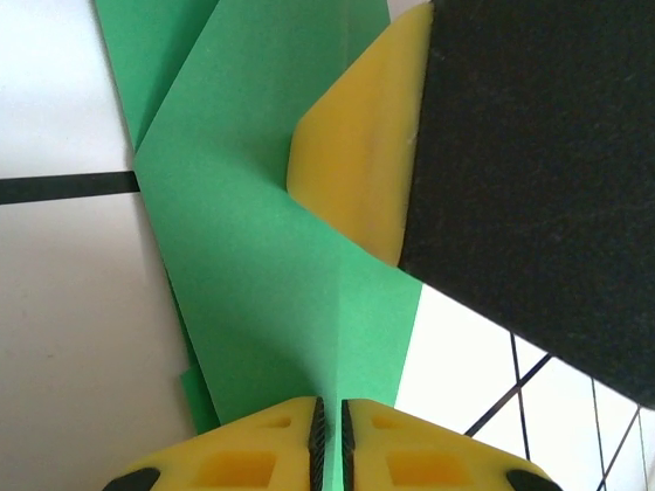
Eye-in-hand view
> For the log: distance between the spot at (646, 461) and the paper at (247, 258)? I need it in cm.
41.7 centimetres
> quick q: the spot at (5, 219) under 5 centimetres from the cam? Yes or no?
no
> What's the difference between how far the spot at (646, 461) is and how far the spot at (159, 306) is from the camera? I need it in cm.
27.3 centimetres
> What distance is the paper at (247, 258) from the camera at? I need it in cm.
9.0 centimetres
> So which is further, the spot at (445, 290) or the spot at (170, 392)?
the spot at (170, 392)
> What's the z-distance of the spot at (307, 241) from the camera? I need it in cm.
9.5 centimetres
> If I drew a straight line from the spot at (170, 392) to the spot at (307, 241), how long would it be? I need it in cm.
4.0 centimetres
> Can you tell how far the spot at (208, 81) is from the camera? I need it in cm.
8.7 centimetres
